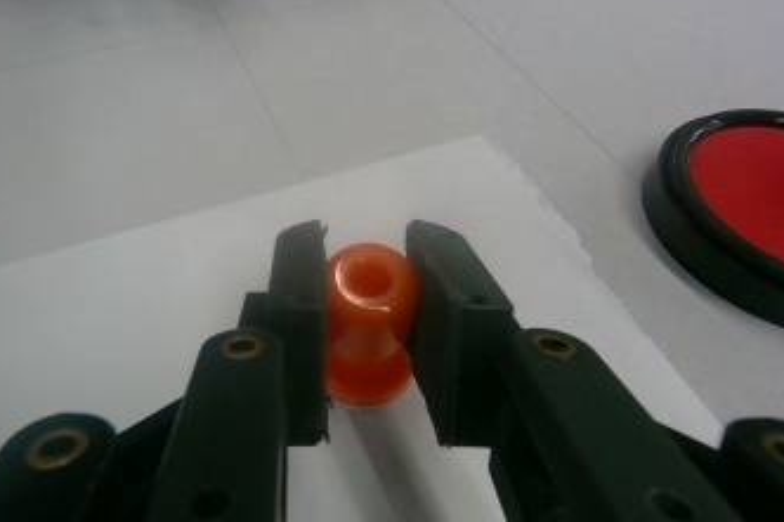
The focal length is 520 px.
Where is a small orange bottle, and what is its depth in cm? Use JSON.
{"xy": [371, 275], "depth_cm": 9.6}
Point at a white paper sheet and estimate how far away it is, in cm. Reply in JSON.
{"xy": [102, 312], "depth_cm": 12.6}
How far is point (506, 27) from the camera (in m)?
0.20
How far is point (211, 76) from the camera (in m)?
0.18
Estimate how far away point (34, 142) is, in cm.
16.3
